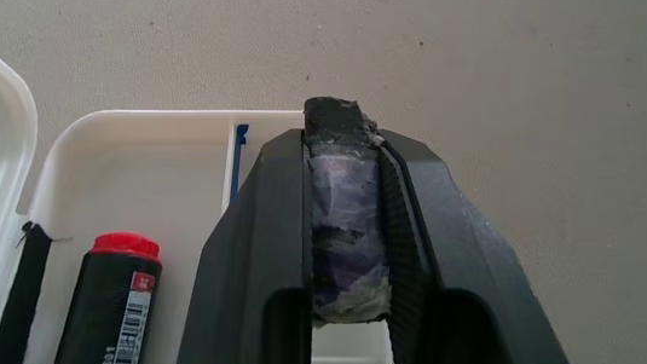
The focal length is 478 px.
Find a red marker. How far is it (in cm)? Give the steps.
Pixel: (108, 306)
Edges: (68, 312), (144, 329)
Apparent span = √((144 - 68)² + (329 - 312)²) = 78 px
Physical span ≈ 2.2 cm
Depth = focal length × physical span / apparent span = 478 × 2.2 / 78 = 13.5 cm
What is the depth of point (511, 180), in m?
0.170
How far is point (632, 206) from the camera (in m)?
0.163
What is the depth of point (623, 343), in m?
0.140
